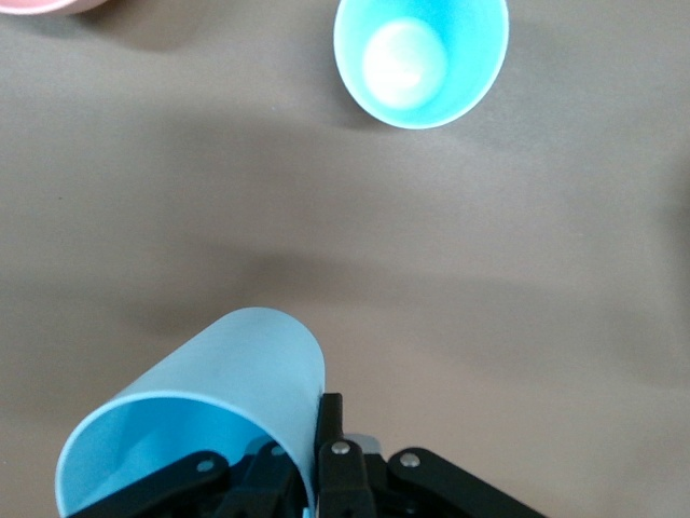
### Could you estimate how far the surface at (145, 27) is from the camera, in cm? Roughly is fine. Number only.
26

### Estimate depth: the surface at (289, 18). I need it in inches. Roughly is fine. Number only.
10

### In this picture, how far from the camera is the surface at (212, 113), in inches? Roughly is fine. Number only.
11

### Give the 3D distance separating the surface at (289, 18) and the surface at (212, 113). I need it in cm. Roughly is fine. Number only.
8

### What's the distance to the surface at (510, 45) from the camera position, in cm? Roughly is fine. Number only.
25

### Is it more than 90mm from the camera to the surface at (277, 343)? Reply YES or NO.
YES

